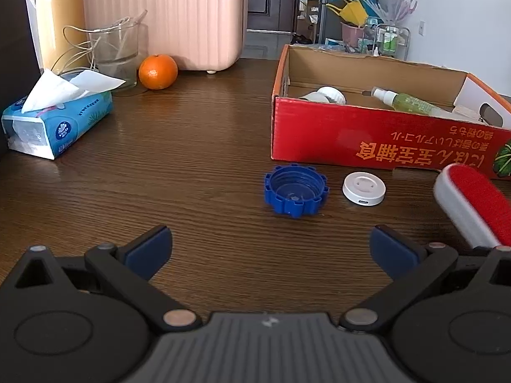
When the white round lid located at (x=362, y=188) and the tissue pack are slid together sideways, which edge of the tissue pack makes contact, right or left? right
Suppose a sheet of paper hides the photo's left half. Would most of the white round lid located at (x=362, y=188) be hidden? no
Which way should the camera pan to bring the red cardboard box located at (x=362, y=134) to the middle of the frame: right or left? right
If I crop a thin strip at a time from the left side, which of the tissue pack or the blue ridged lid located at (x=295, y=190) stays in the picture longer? the blue ridged lid
